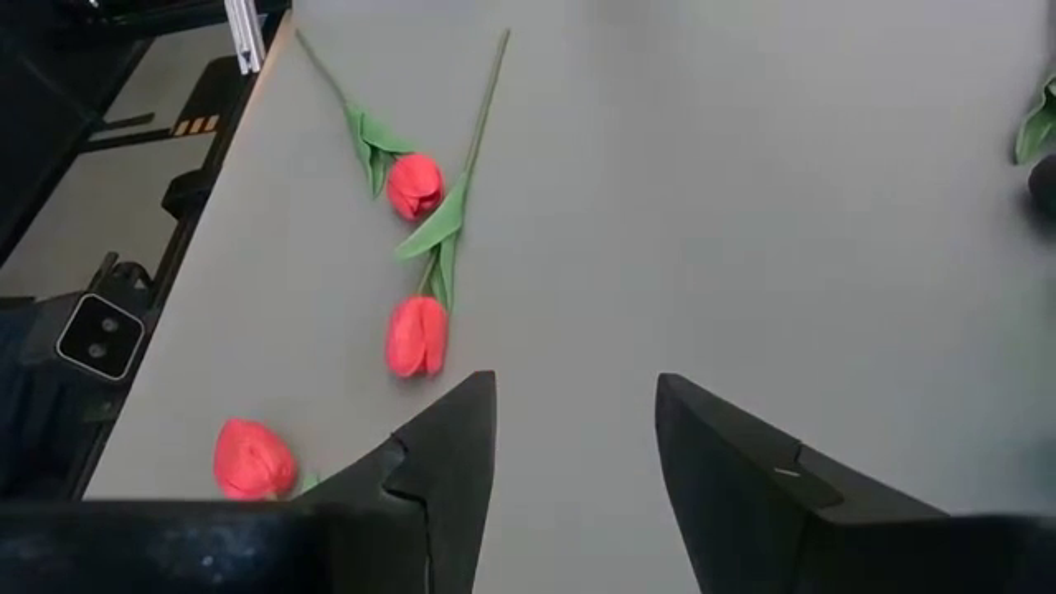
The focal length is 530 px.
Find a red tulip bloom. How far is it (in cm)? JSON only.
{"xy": [416, 345], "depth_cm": 27.9}
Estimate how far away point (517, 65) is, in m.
0.431
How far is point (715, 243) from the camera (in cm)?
30.8
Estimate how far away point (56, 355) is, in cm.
28.9
